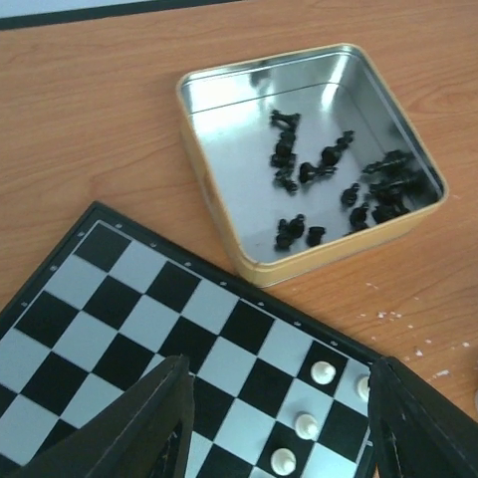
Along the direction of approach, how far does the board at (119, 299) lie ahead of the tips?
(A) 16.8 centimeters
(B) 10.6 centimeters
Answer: A
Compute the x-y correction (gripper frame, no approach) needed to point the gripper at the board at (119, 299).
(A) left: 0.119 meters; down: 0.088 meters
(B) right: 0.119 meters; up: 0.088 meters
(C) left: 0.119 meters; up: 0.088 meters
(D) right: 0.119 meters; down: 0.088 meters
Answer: A
